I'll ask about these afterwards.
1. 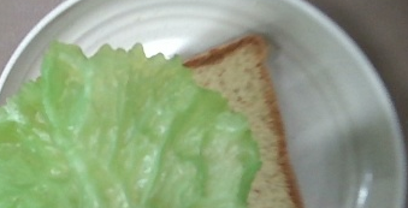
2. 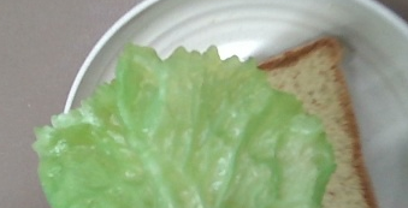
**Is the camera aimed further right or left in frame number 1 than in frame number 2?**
Right.

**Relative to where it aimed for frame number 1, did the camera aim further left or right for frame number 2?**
Left.

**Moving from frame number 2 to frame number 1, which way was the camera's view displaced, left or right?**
Right.

